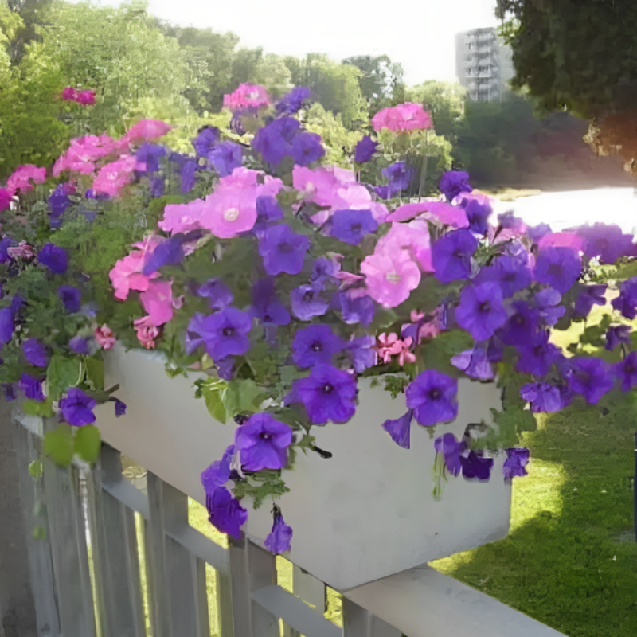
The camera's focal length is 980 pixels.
**Give your best guess for how wide the purple petunia flower near (325, 395) is. Use centimeters.**
6.4 centimeters

**How wide is the rectangular flower box near (332, 492) from the gripper's point of view in centimeters?**
22.8 centimeters

**how long is the thing, the pink flower cluster near (224, 206)
Use centimeters.**
14.4 centimeters

